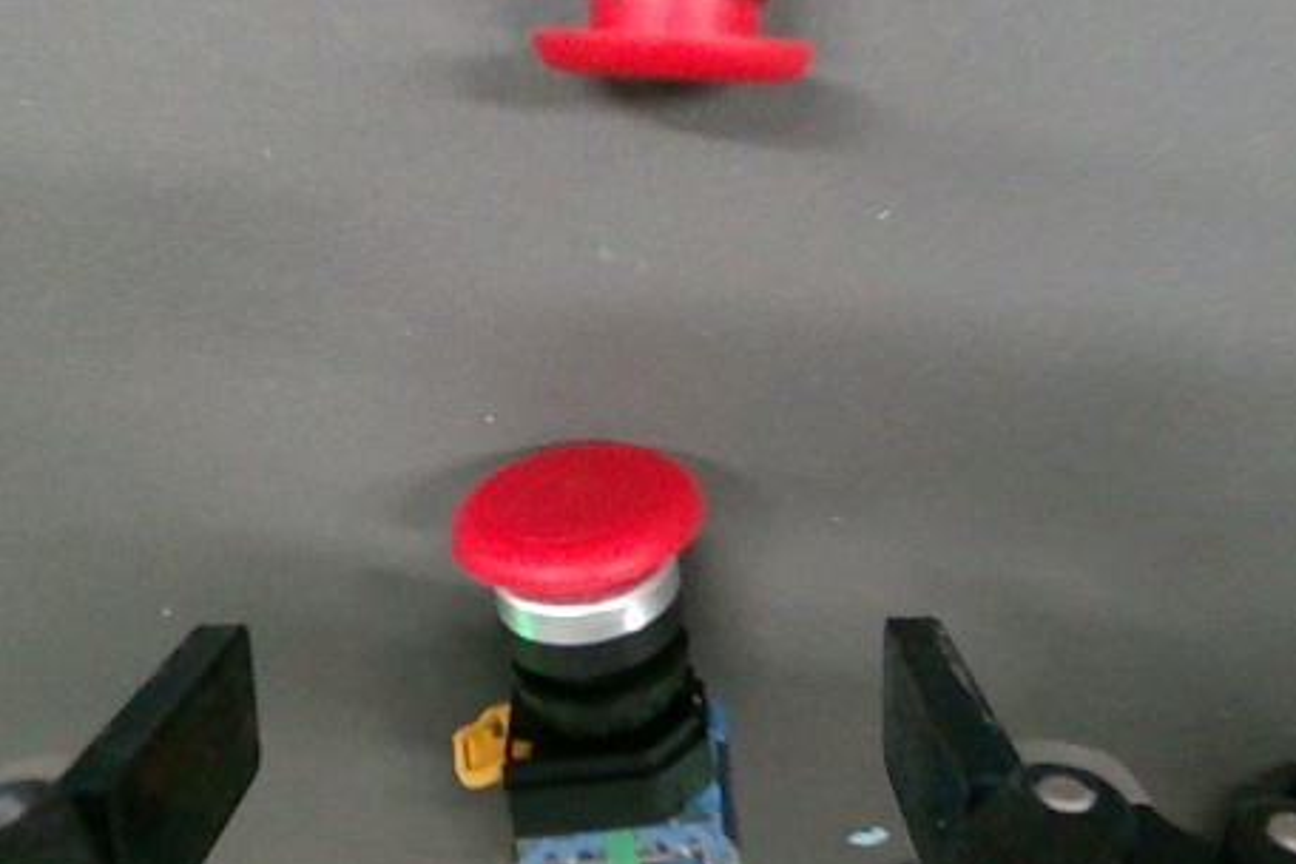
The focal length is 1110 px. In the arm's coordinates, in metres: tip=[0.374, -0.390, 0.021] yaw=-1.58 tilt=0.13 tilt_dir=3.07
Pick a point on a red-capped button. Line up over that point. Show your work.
Red-capped button: pixel (586, 521)
Going straight down, the gripper lands at: (574, 686)
Offset right in the image ≈ 0.003 m
Offset up in the image ≈ 0.025 m
Image right, in the arm's axes = (cos(yaw), sin(yaw)) = (cos(-1.58), sin(-1.58)) = (-0.009, -1.000)
Image up, in the arm's axes = (-sin(yaw), cos(yaw)) = (1.000, -0.009)
Move = offset right * image right + offset up * image up = 0.003 * (-0.009, -1.000) + 0.025 * (1.000, -0.009) = (0.025, -0.003) m
Target = tip + move = (0.374, -0.390) + (0.025, -0.003) = (0.399, -0.393) m
Distance to move = sqrt(0.025^2 + (-0.003)^2) = 0.025 m
Lined up already (within 0.02 m)? 0.025 >= 0.02, so no
